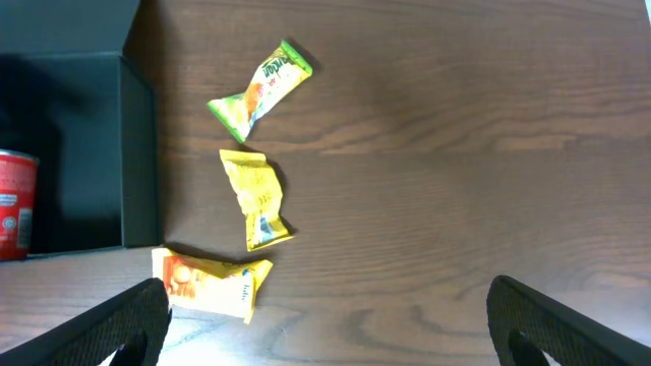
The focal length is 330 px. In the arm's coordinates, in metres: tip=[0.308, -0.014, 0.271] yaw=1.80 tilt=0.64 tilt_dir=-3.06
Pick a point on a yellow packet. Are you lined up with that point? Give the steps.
Yellow packet: pixel (251, 174)
Going straight down, the gripper lands at: (294, 262)
Gap right in the image ≈ -0.048 m
Gap up in the image ≈ 0.091 m
Image right, in the arm's axes = (cos(yaw), sin(yaw)) = (cos(1.80), sin(1.80)) = (-0.227, 0.974)
Image up, in the arm's axes = (-sin(yaw), cos(yaw)) = (-0.974, -0.227)
Move = gap right * image right + gap up * image up = -0.048 * (-0.227, 0.974) + 0.091 * (-0.974, -0.227) = (-0.078, -0.067) m
Target = tip + move = (0.308, -0.014) + (-0.078, -0.067) = (0.230, -0.081) m
Length of the move = sqrt((-0.078)^2 + (-0.067)^2) = 0.103 m
Lined up (within 0.02 m)? 0.103 >= 0.02, so no
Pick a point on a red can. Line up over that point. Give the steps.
Red can: pixel (18, 164)
Going straight down, the gripper lands at: (294, 262)
Gap right in the image ≈ -0.263 m
Gap up in the image ≈ 0.089 m
Image right, in the arm's axes = (cos(yaw), sin(yaw)) = (cos(1.80), sin(1.80)) = (-0.227, 0.974)
Image up, in the arm's axes = (-sin(yaw), cos(yaw)) = (-0.974, -0.227)
Move = gap right * image right + gap up * image up = -0.263 * (-0.227, 0.974) + 0.089 * (-0.974, -0.227) = (-0.027, -0.276) m
Target = tip + move = (0.308, -0.014) + (-0.027, -0.276) = (0.281, -0.290) m
Length of the move = sqrt((-0.027)^2 + (-0.276)^2) = 0.277 m
Lined up already (within 0.02 m)? 0.277 >= 0.02, so no
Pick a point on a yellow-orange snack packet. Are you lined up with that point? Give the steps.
Yellow-orange snack packet: pixel (214, 286)
Going straight down, the gripper lands at: (294, 262)
Gap right in the image ≈ -0.079 m
Gap up in the image ≈ -0.023 m
Image right, in the arm's axes = (cos(yaw), sin(yaw)) = (cos(1.80), sin(1.80)) = (-0.227, 0.974)
Image up, in the arm's axes = (-sin(yaw), cos(yaw)) = (-0.974, -0.227)
Move = gap right * image right + gap up * image up = -0.079 * (-0.227, 0.974) + (-0.023) * (-0.974, -0.227) = (0.040, -0.072) m
Target = tip + move = (0.308, -0.014) + (0.040, -0.072) = (0.348, -0.086) m
Length of the move = sqrt(0.040^2 + (-0.072)^2) = 0.082 m
Lined up (within 0.02 m)? 0.082 >= 0.02, so no
